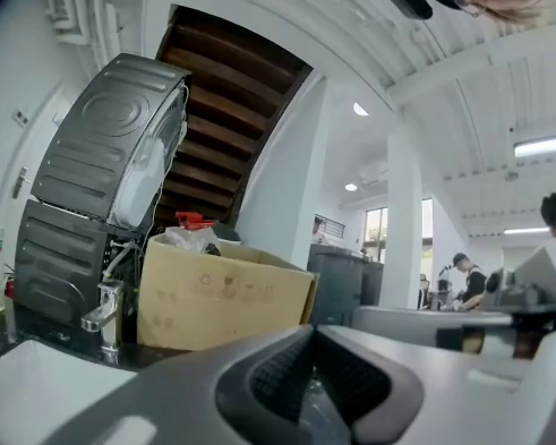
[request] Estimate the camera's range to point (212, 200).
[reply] 2207 millimetres
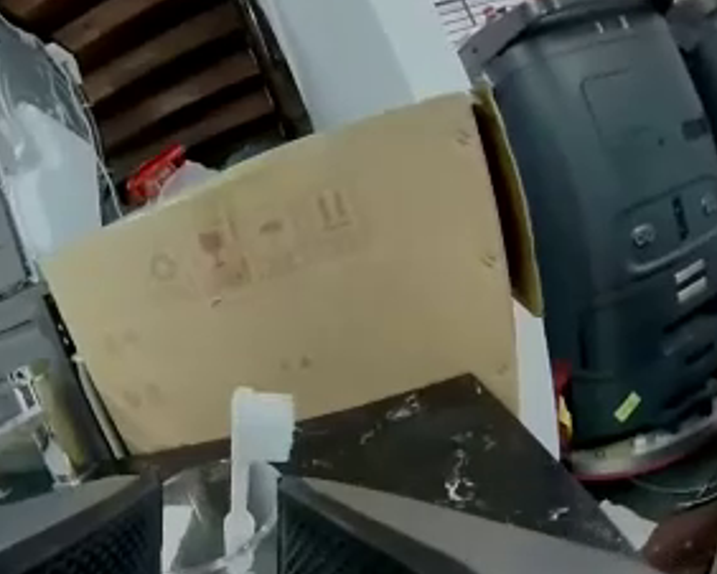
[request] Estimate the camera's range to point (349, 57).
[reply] 827 millimetres
